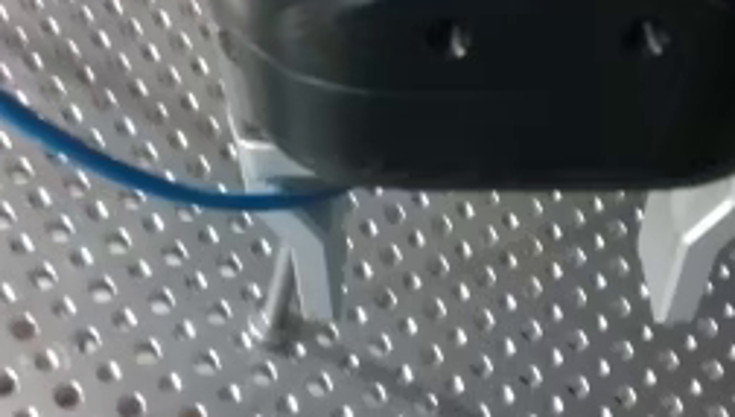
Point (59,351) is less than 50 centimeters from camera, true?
yes

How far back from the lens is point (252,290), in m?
I'd estimate 0.326 meters.

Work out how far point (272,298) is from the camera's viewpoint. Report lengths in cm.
Estimated at 29.9 centimeters.

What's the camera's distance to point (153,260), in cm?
I'd estimate 32.2 centimeters.

